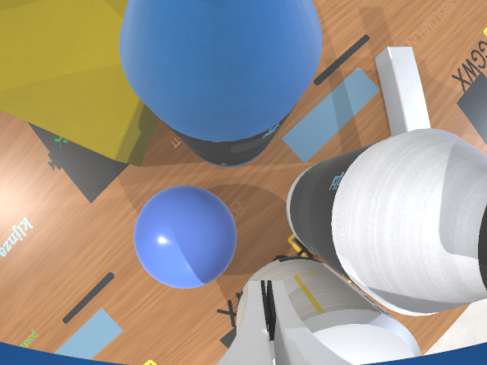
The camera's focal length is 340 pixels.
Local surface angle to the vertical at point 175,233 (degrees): 81
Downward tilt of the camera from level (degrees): 88
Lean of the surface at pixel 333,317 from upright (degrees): 45
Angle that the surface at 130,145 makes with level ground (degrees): 90
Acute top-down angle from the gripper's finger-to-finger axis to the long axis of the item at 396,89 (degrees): 81
